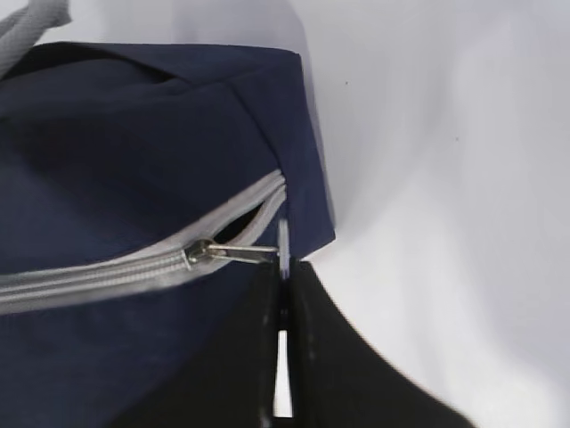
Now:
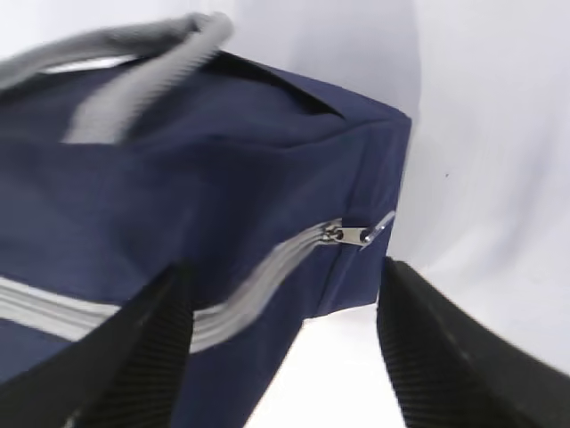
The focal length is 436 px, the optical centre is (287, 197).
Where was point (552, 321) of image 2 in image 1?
[482, 174]
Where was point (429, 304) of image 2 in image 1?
on the gripper
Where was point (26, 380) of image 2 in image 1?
on the gripper
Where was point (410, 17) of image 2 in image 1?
out of view
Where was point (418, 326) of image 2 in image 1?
on the gripper
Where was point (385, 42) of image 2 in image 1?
out of view
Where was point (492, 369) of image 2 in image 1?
on the gripper
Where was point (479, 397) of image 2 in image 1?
on the gripper
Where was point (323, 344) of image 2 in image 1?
hidden
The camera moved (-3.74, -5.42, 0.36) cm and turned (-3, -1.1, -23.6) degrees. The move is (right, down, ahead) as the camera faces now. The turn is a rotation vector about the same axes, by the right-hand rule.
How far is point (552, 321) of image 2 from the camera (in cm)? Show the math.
Match in image 1: (482, 174)
Lens distortion: small
Corrected for the turn = (482, 174) rotated by (3, 1.1, 23.6) degrees = (489, 234)
Shift in y = 234 − 321 = -87 px
Pixels from centre = 234 − 197 = 37 px
Depth = (focal length × move down − pixels from centre × move ahead) / shift = (436 × (-5.42) − 37 × 0.36) / (-87) = (-2363.12 − 13.32) / (-87) = -2376.44 / (-87) = 27.3 cm
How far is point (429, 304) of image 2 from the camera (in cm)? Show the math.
Match in image 1: it moves with the camera, so can't triangulate
Depth ≈ 9.2 cm
